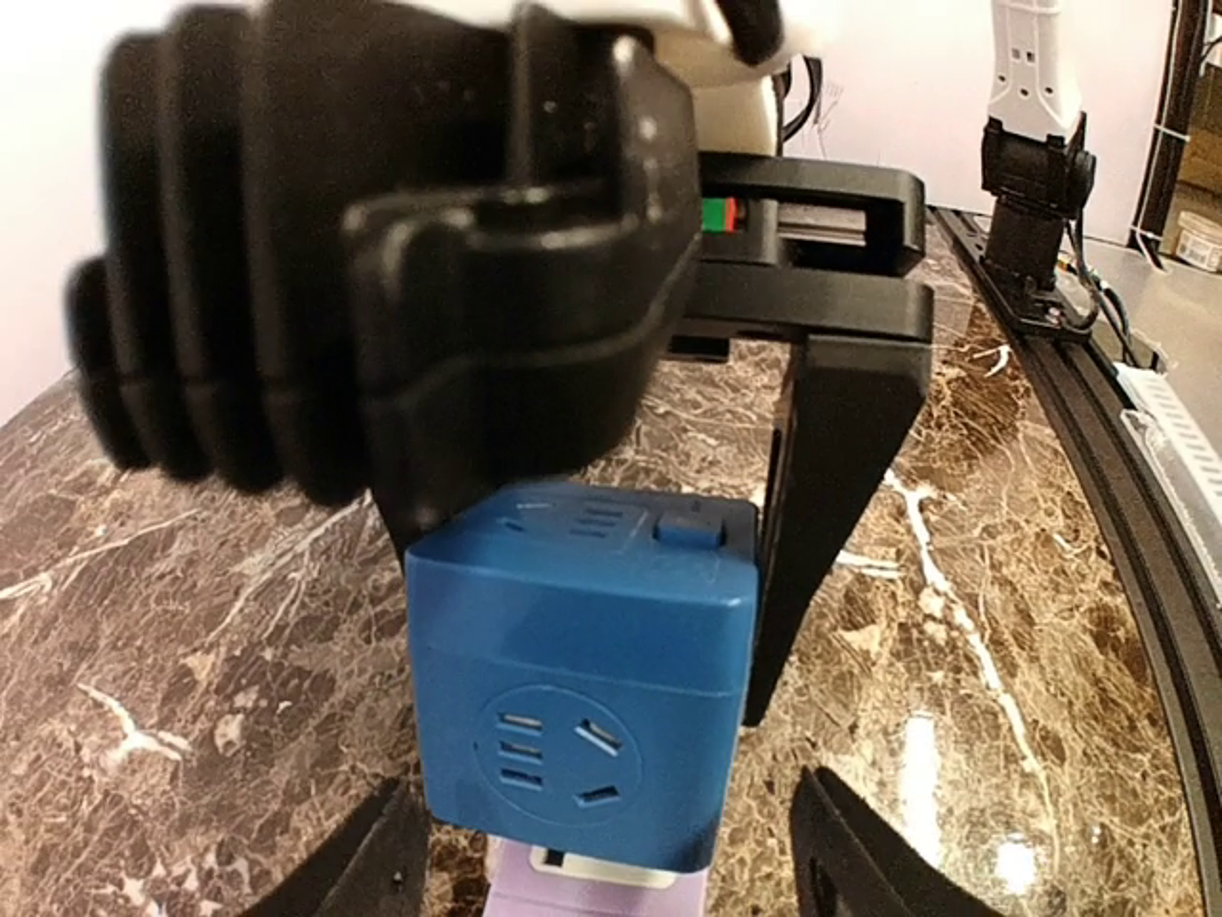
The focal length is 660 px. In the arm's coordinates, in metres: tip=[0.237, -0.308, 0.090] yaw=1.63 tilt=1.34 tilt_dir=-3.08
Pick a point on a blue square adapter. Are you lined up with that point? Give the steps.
Blue square adapter: pixel (583, 616)
Where the gripper would land if lowered vertically: (614, 847)
Gap right in the picture ≈ -0.003 m
Gap up in the picture ≈ 0.023 m
Picture right, in the arm's axes = (cos(yaw), sin(yaw)) = (cos(1.63), sin(1.63)) = (-0.059, 0.998)
Picture up, in the arm's axes = (-sin(yaw), cos(yaw)) = (-0.998, -0.059)
Move = gap right × picture right + gap up × picture up = -0.003 × (-0.059, 0.998) + 0.023 × (-0.998, -0.059) = (-0.023, -0.004) m
Target = tip + move = (0.237, -0.308) + (-0.023, -0.004) = (0.214, -0.312) m
Length of the move = √((-0.023)² + (-0.004)²) = 0.023 m
Lined up (within 0.02 m)? 0.023 ≥ 0.02, so no
